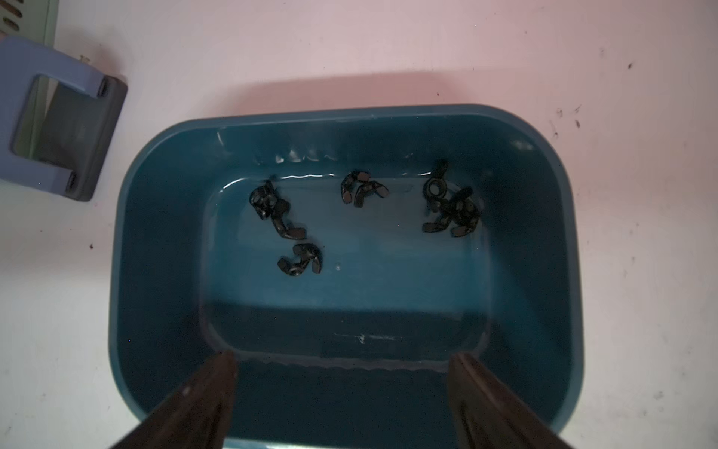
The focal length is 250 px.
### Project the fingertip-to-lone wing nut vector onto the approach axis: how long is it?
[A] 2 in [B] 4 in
B

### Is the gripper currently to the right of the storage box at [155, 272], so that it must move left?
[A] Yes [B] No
A

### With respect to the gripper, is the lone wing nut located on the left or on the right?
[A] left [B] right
A

